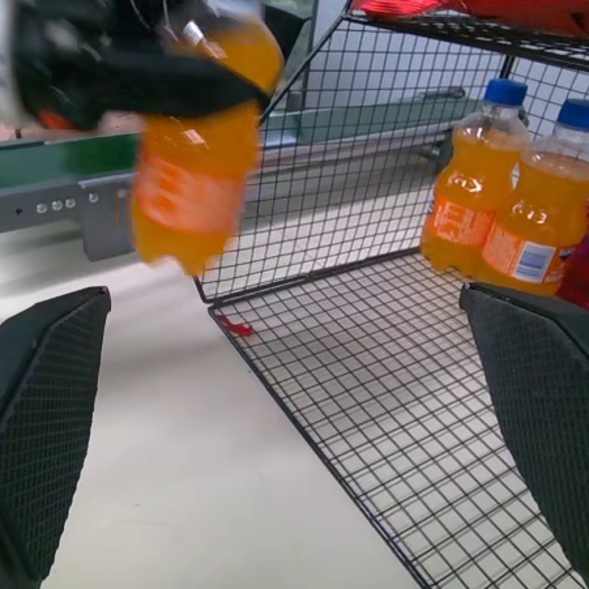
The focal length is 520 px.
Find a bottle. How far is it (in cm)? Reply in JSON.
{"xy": [493, 137], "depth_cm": 38.8}
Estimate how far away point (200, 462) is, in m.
0.29
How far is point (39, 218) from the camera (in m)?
0.40
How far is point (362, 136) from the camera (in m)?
0.57
